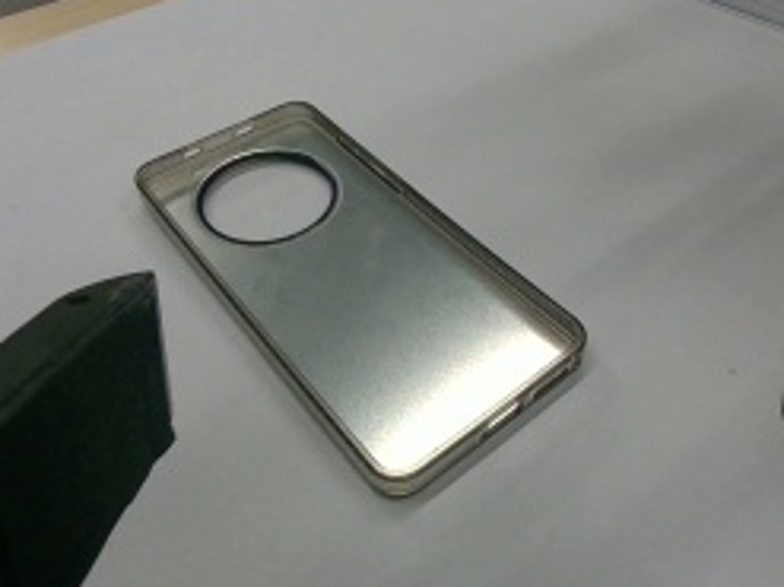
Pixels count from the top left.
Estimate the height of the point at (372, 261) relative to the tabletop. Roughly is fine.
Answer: 0cm
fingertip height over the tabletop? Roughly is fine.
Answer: 9cm
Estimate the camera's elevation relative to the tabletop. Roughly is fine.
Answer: 17cm
